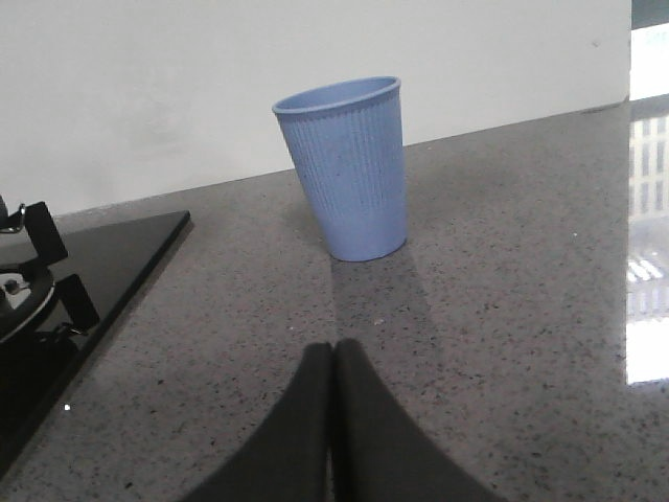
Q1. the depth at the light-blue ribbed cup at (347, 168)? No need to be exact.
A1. The camera is 0.30 metres from the light-blue ribbed cup at (347, 168).

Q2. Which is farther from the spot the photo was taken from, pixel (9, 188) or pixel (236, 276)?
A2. Looks like pixel (9, 188).

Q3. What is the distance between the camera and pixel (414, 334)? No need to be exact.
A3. About 0.26 metres from the camera.

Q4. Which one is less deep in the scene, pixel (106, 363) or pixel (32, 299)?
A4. Pixel (106, 363) is closer to the camera.

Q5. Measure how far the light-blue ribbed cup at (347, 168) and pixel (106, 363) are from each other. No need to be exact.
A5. About 0.18 metres, straight-line.

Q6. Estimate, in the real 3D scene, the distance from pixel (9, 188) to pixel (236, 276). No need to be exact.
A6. That's roughly 0.41 metres.

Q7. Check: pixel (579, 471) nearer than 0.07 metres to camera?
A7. No

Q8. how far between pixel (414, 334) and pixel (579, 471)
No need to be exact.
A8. roughly 0.10 metres

